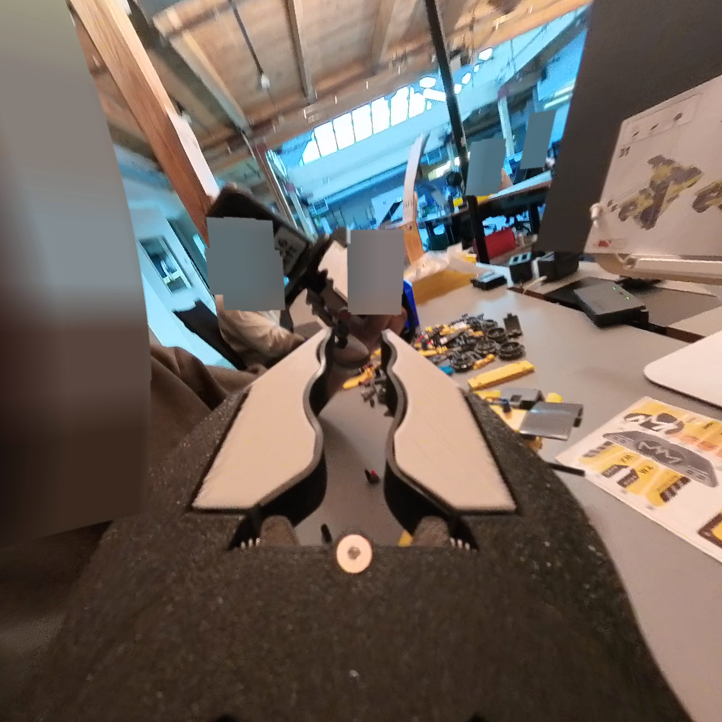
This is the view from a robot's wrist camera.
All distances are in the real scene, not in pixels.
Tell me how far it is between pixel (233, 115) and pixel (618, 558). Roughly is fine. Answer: roughly 6.11 m
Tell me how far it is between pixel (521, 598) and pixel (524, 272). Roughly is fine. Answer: roughly 0.82 m
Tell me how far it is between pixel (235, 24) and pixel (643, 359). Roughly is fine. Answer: roughly 5.14 m
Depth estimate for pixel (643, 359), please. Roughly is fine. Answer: roughly 0.37 m
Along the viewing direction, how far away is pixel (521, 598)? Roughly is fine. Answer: roughly 0.05 m
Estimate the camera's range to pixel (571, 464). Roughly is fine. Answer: roughly 0.29 m
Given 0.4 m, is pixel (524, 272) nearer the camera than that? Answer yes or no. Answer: no
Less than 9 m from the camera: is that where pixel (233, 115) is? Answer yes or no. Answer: yes
